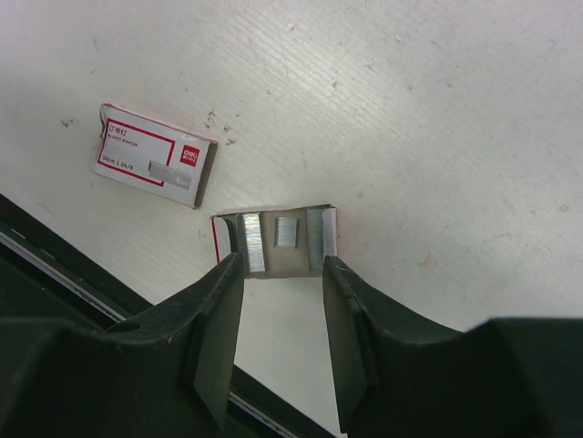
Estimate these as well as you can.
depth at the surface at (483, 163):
191 mm.
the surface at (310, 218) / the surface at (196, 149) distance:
74 mm.
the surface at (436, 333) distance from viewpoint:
71 mm.
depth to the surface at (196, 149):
195 mm.
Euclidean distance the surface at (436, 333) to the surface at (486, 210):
150 mm.
